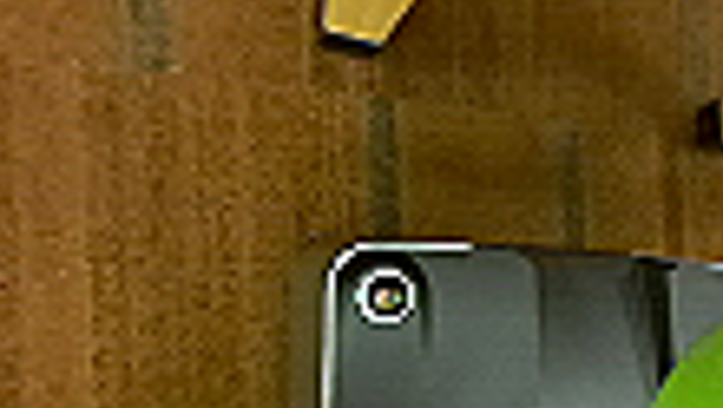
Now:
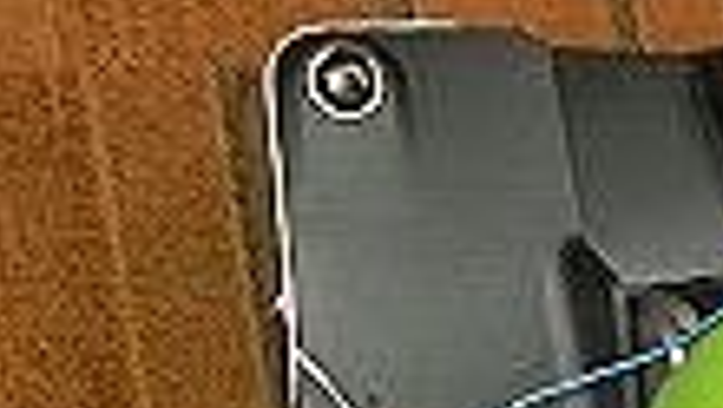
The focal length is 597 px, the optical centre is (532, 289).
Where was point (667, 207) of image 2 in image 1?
[608, 383]
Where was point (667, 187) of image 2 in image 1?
[610, 367]
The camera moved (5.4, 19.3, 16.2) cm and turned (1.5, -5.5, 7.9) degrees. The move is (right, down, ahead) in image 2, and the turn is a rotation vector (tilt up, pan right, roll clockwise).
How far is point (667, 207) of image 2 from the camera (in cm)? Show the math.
In image 1: (608, 383)
Lens distortion: small
Without the rotation = (608, 383) rotated by (-1.5, 5.5, -7.9) degrees = (681, 385)
Disparity in y = 385 - 207 = 178 px
Pixels from centre = 385 - 289 = 96 px
Depth = (focal length * move down - pixels from centre * move ahead) / disparity = (597 * 19.3 - 96 * 16.2) / 178 = (11522.1 - 1555.2) / 178 = 9966.9 / 178 = 56.0 cm
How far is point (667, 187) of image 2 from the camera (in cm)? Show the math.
In image 1: (610, 367)
Lens distortion: small
Without the rotation = (610, 367) rotated by (-1.5, 5.5, -7.9) degrees = (681, 369)
Disparity in y = 369 - 187 = 182 px
Pixels from centre = 369 - 289 = 80 px
Depth = (focal length * move down - pixels from centre * move ahead) / disparity = (597 * 19.3 - 80 * 16.2) / 182 = (11522.1 - 1296) / 182 = 10226.1 / 182 = 56.2 cm
